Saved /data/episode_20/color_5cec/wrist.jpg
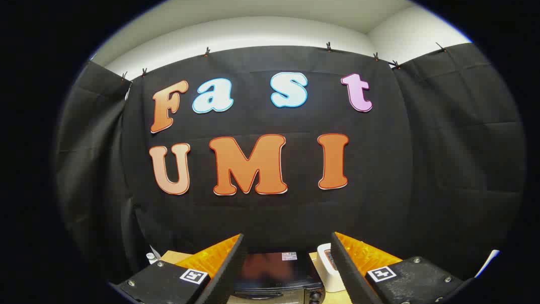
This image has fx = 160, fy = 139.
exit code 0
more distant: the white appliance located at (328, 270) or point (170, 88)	point (170, 88)
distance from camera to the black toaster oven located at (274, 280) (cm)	29.5
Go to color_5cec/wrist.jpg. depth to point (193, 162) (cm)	73.2
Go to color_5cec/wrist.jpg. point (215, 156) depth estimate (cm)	72.4
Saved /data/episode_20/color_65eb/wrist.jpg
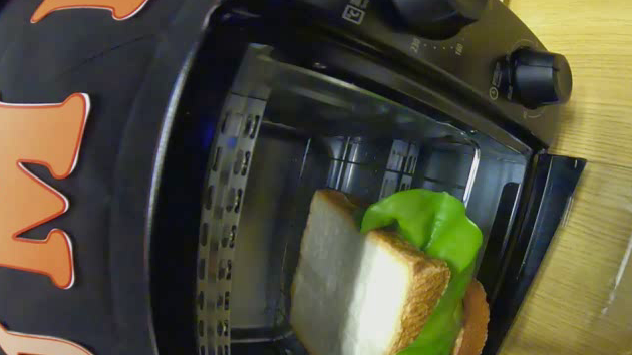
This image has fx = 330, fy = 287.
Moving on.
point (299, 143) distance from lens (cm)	29.4
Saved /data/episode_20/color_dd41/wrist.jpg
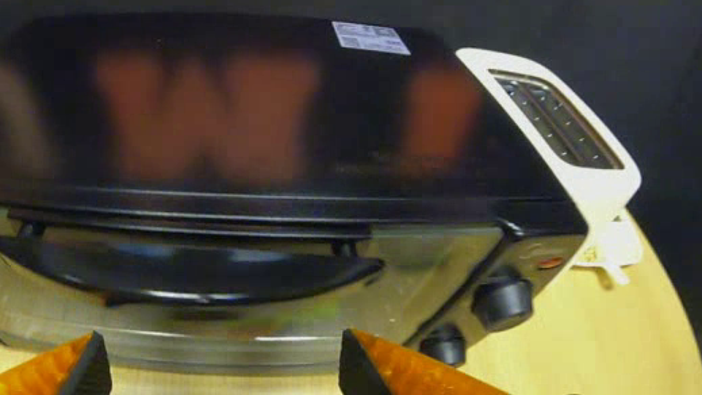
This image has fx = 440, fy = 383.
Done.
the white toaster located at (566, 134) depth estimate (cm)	31.1
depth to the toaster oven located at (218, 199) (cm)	13.8
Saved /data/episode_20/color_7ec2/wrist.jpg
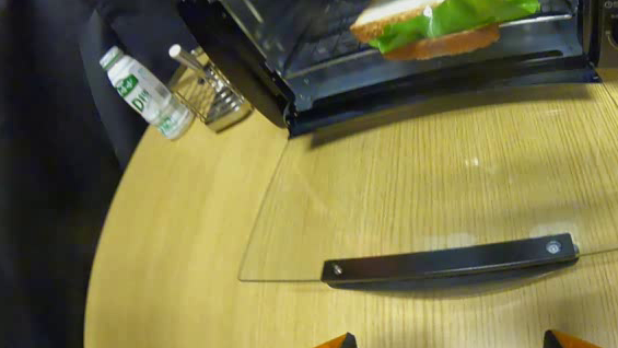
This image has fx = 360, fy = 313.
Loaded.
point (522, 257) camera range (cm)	12.7
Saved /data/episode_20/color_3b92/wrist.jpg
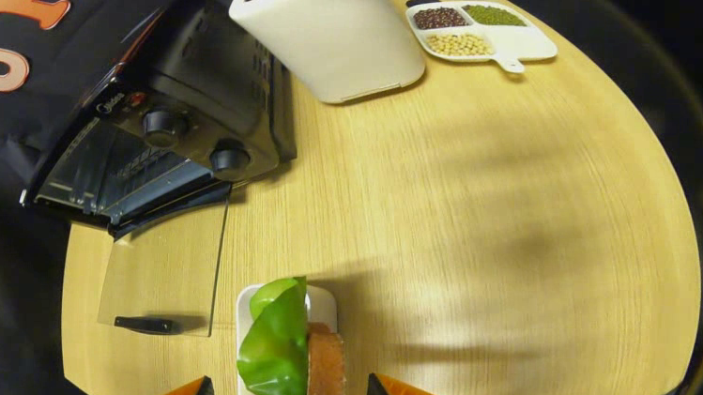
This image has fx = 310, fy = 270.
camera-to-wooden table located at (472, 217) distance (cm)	23.3
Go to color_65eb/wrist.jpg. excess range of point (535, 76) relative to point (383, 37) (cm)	2.5
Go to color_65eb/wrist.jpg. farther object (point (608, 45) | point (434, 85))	point (608, 45)
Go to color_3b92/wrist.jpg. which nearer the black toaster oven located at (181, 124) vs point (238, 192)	black toaster oven located at (181, 124)
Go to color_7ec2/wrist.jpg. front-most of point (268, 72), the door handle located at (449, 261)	door handle located at (449, 261)
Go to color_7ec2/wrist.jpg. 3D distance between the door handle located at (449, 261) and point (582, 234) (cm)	9.1
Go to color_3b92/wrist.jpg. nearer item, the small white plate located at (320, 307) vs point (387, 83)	small white plate located at (320, 307)
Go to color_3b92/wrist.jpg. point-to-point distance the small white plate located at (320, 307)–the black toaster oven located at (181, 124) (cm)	18.8
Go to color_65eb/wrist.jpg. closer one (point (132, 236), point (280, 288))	point (280, 288)
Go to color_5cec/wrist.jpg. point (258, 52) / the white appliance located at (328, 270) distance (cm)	117.5
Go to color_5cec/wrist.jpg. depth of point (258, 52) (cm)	78.3
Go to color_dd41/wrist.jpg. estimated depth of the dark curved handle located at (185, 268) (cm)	12.3
